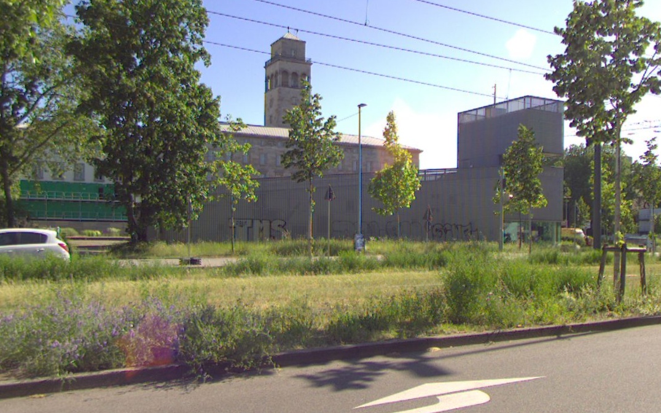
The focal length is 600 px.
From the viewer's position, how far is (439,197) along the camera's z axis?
50.8 metres

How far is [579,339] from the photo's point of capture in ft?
24.9

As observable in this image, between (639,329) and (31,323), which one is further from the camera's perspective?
(639,329)

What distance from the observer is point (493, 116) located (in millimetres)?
58946

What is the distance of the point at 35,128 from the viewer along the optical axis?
4064cm

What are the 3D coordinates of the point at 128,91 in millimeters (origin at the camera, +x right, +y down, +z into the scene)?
(-10464, -5703, 30998)

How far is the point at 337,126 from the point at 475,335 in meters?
13.2

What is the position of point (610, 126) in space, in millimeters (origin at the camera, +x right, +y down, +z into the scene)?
(5052, -1375, 11206)

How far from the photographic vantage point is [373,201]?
47654 millimetres

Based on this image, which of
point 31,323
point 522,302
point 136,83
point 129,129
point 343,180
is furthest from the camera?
point 343,180

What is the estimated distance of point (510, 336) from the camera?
305 inches

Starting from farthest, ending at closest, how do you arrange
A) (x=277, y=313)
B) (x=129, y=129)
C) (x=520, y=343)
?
(x=129, y=129)
(x=277, y=313)
(x=520, y=343)

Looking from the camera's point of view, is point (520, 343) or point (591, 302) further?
point (591, 302)

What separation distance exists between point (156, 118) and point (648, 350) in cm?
3303

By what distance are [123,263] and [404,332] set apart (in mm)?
9777

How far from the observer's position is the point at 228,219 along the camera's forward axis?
1649 inches

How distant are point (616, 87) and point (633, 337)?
177 inches

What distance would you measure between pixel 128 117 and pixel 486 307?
88.6ft

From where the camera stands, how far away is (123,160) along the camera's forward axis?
32711 millimetres

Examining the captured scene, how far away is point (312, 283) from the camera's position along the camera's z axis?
12.1 m

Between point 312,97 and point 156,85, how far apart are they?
13.1m

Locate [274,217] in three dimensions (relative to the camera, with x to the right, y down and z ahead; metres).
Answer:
(-4.03, 0.75, 43.58)

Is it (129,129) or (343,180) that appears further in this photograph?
(343,180)
